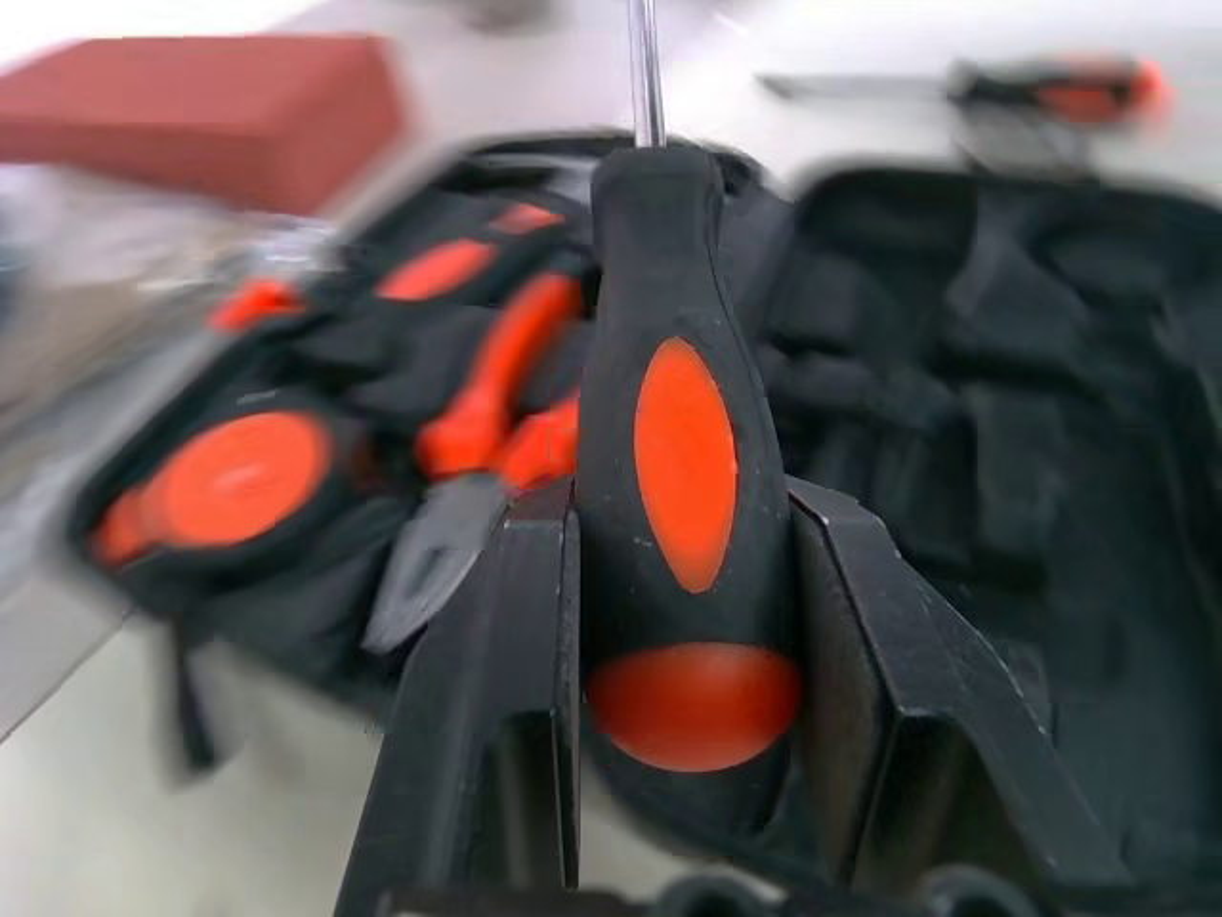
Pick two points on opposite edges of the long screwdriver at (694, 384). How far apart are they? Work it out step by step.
Actual size ≈ 2.1 cm
Opposite edges: (581, 393), (758, 379)
Apparent size = √((758 - 581)² + (393 - 379)²) = 178 px
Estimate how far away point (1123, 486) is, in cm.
17.6
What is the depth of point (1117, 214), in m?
0.237
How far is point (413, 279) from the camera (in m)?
0.241
